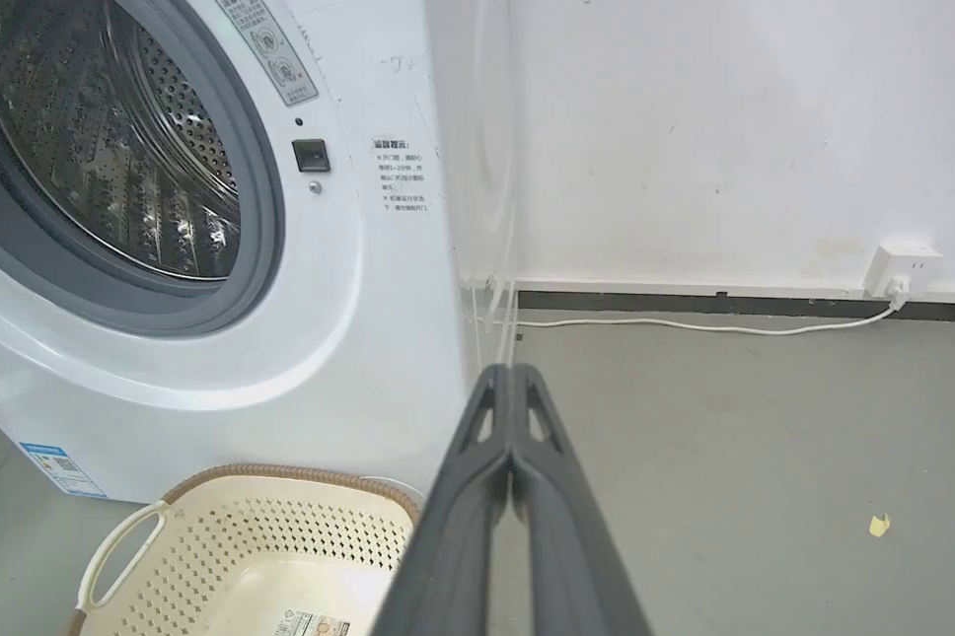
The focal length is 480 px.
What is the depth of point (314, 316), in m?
0.419
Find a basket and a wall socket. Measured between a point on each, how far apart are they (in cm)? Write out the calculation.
Basket: at (227, 624), depth ~ 53.9 cm
Wall socket: at (907, 257), depth ~ 81.3 cm
Difference across the image ~ 111.8 cm
Depth difference = 81.3 - 53.9 = 27.4 cm
Total distance = sqrt(difference across the image**2 + depth difference**2) = sqrt(111.8**2 + 27.4**2) = 115.1 cm
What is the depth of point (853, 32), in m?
0.656
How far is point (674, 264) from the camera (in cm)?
89.9
